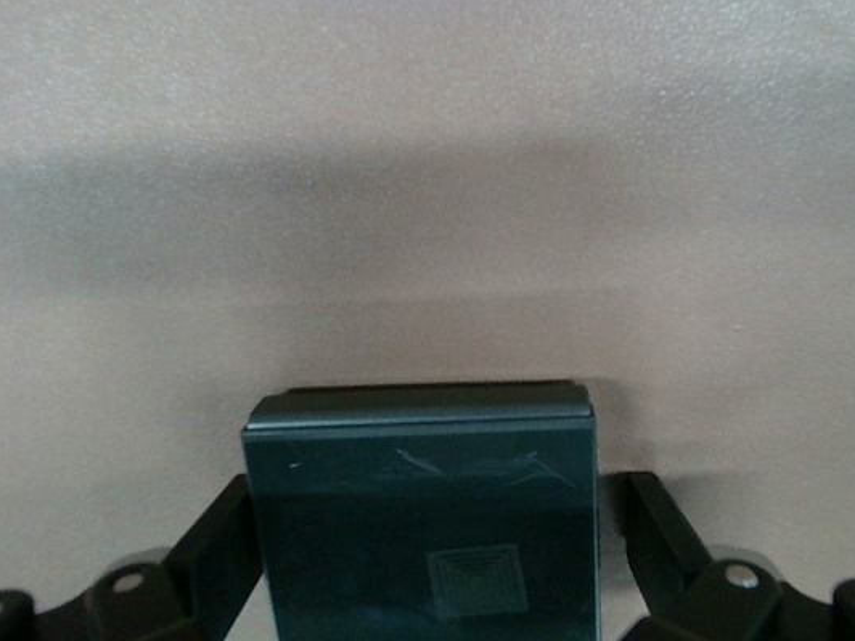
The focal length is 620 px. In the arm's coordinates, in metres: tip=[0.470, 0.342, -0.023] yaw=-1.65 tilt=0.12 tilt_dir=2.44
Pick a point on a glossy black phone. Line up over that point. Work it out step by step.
Glossy black phone: at (423, 514)
Where the gripper would land: (448, 484)
Gap right in the image ≈ -0.001 m
Gap up in the image ≈ 0.014 m, ignoring height (the point only appears below the landing spot because of the viewpoint)
Image right, in the arm's axes = (cos(yaw), sin(yaw)) = (cos(-1.65), sin(-1.65)) = (-0.079, -0.997)
Image up, in the arm's axes = (-sin(yaw), cos(yaw)) = (0.997, -0.079)
Move = gap right × image right + gap up × image up = -0.001 × (-0.079, -0.997) + 0.014 × (0.997, -0.079) = (0.014, 0.000) m
New position = tip + move = (0.470, 0.342) + (0.014, 0.000) = (0.484, 0.342) m
Length of the move = √(0.014² + 0.000²) = 0.014 m
Lined up before the move (within 0.02 m)? 0.014 < 0.02, so yes
